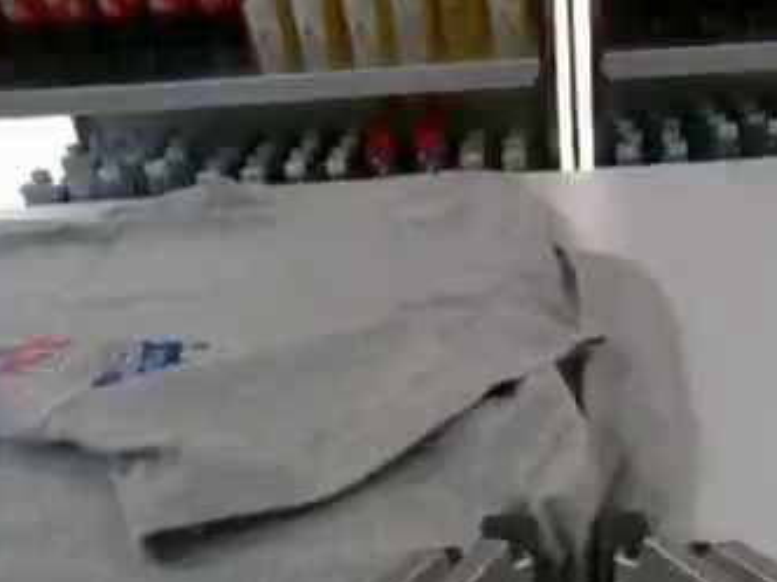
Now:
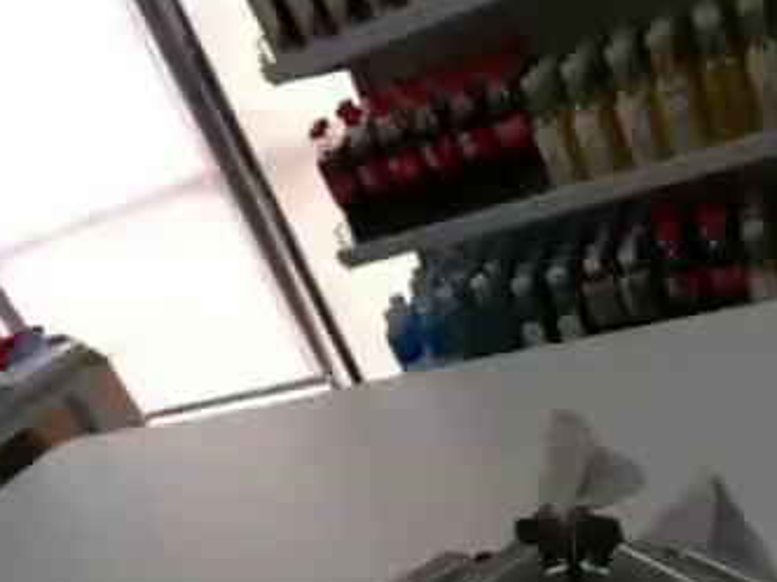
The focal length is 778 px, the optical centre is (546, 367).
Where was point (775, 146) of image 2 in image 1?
[506, 76]
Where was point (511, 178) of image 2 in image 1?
[209, 50]
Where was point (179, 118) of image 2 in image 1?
out of view
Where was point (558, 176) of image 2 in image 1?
[267, 60]
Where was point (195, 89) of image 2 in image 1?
out of view
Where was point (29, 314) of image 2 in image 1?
out of view
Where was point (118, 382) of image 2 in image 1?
out of view
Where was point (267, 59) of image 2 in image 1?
out of view
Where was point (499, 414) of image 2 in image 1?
[171, 252]
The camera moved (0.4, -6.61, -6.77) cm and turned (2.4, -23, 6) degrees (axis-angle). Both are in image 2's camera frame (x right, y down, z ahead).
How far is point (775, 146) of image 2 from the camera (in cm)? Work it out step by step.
Same point in image 1: (506, 76)
Lens distortion: small
With the camera's turn undone = (506, 76) rotated by (-2.4, 23, -6) degrees = (797, 87)
Shift in y = 87 - 146 = -59 px
Pixels from centre = 87 - 367 = -280 px
Depth = (focal length × move down - pixels from centre × move ahead) / shift = (778 × (-6.61) - (-280) × (-6.77)) / (-59) = (-5142.58 - 1895.6) / (-59) = -7038.18 / (-59) = 119.3 cm
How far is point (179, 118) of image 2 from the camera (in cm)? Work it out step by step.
Same point in image 1: out of view, so can't triangulate
Depth by eye ≈ 223.9 cm
